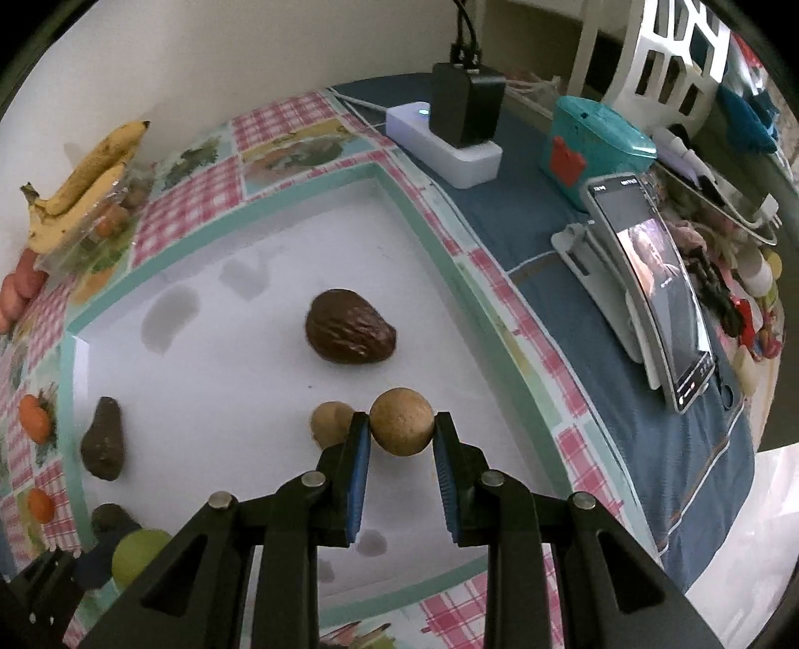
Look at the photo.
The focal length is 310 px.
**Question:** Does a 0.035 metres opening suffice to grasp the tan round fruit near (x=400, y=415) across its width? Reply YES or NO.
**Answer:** YES

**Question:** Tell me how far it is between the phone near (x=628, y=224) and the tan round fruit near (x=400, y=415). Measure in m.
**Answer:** Approximately 0.177 metres

